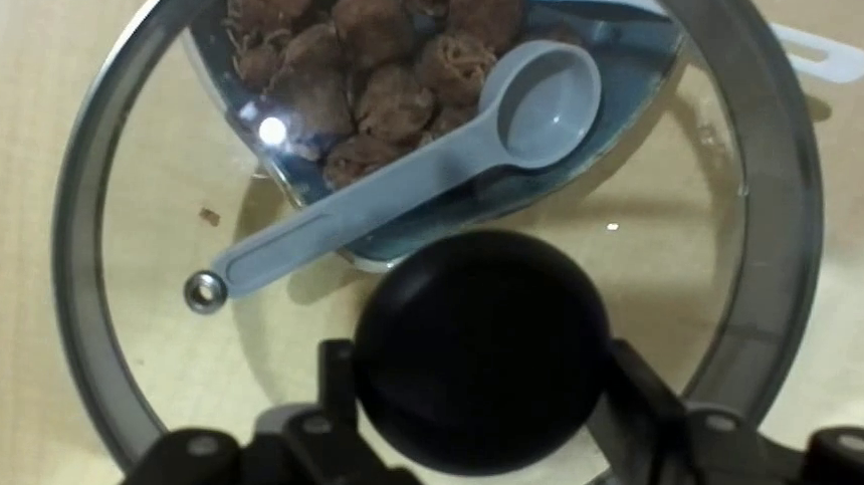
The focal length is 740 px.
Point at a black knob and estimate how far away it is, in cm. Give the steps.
Pixel: (482, 351)
Edge pixels: (353, 372), (610, 335)
Apparent size = √((610 - 353)² + (372 - 335)²) = 260 px
Actual size ≈ 5.3 cm
Depth = focal length × actual size / apparent size = 740 × 5.3 / 260 = 15.1 cm
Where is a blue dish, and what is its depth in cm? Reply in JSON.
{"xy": [444, 216], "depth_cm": 27.9}
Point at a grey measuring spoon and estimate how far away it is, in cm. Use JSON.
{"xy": [389, 190], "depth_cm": 26.2}
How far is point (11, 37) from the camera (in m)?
0.27
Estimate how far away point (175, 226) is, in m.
0.29
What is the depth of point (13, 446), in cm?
31.4
